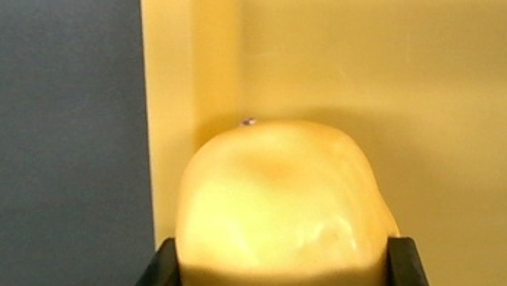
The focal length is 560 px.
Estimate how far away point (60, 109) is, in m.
0.195
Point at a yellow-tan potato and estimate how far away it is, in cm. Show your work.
Position in the image: (280, 208)
Edge pixels: (180, 270), (386, 270)
Size in pixels = 386 - 180 = 206 px
Real size ≈ 5.2 cm
Distance from the camera = focal length × real size / size in pixels = 560 × 5.2 / 206 = 14.1 cm
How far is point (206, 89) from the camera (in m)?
0.172
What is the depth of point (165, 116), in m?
0.167
